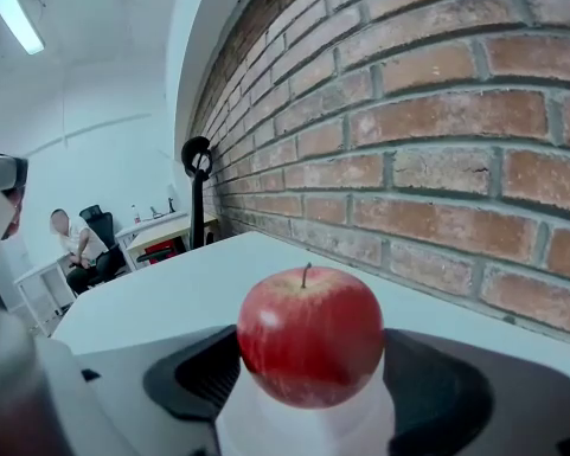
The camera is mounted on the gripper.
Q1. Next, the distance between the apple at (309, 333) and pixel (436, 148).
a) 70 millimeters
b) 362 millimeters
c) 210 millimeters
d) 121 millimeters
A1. c)

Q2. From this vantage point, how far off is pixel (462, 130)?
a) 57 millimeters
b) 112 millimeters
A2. b)

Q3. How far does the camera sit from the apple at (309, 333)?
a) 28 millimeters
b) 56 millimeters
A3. b)

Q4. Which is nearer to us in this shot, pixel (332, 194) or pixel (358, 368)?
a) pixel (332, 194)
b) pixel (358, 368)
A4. b)

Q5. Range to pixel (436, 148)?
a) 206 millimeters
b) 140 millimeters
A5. b)

